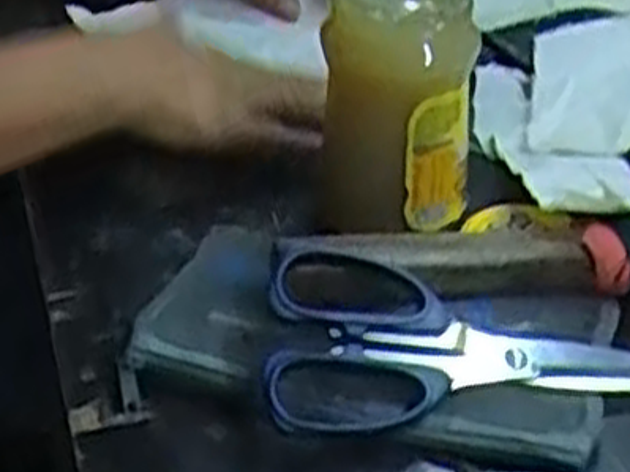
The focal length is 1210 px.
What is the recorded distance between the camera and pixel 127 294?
56.5cm

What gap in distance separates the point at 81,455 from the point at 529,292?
207mm

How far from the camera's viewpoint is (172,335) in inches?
20.51

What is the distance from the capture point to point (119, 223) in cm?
61.1

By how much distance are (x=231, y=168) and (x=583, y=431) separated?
0.253m

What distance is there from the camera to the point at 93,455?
0.490 m

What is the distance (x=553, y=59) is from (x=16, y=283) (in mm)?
342

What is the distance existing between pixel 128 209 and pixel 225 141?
0.217 feet

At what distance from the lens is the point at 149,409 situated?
1.660 feet

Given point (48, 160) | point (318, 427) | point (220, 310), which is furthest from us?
point (48, 160)

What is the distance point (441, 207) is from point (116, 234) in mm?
162

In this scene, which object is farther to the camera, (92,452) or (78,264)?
(78,264)

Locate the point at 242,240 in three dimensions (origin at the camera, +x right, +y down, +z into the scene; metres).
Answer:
(-0.034, 0.002, 0.577)

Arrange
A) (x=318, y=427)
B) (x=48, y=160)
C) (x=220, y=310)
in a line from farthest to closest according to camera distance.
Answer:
(x=48, y=160) > (x=220, y=310) > (x=318, y=427)

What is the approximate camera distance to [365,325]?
495 mm

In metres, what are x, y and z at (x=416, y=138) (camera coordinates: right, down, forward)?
(0.046, -0.045, 0.555)

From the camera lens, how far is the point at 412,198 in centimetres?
56.9

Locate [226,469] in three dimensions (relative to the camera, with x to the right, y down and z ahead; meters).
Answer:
(-0.035, 0.093, 0.480)

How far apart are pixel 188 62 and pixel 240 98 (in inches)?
1.64

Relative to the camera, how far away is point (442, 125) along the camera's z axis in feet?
1.840

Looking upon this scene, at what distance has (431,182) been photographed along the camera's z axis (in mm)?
571

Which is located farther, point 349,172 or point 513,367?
point 349,172

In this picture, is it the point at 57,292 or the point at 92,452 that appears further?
the point at 57,292
